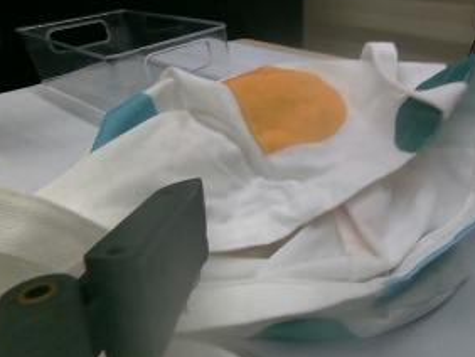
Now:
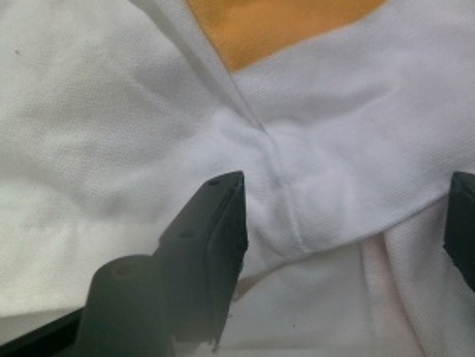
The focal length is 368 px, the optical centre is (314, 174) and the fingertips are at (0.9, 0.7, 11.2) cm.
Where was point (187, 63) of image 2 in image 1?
[242, 153]
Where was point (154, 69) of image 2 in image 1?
[227, 154]
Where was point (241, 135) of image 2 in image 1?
[270, 185]
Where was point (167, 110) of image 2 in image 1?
[230, 175]
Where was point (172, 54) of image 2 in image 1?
[235, 149]
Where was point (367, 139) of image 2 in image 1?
[333, 174]
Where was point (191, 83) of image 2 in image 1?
[242, 164]
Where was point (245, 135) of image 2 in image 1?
[272, 184]
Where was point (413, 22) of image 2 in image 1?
[347, 142]
